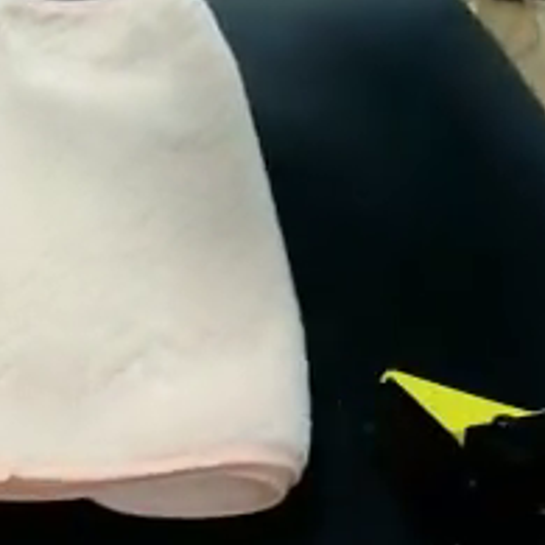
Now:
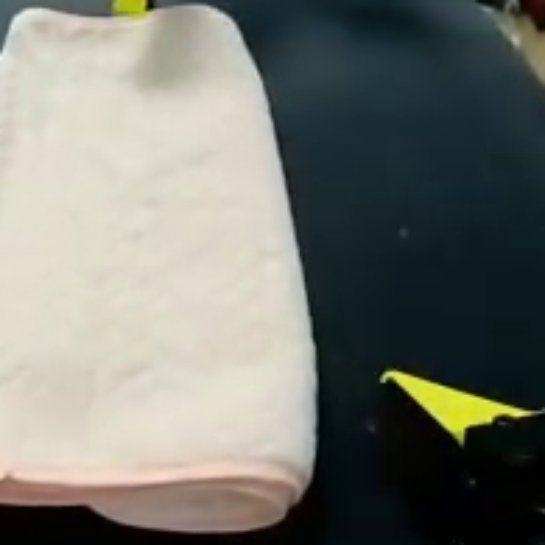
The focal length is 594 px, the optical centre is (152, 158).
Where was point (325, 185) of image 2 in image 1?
[301, 166]
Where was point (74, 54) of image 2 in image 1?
[46, 39]
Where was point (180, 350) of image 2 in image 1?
[171, 339]
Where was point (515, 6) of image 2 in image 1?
out of view
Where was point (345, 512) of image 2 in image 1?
[339, 489]
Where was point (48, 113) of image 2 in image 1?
[22, 101]
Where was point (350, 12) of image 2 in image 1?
out of view
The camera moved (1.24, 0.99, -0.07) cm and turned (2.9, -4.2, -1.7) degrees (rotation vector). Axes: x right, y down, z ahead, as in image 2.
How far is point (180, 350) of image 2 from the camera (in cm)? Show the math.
Match in image 1: (171, 339)
Lens distortion: too large to triangulate
Estimated depth ≈ 24.9 cm
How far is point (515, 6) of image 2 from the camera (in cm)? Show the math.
Match in image 1: out of view, so can't triangulate
Estimated depth ≈ 190.7 cm
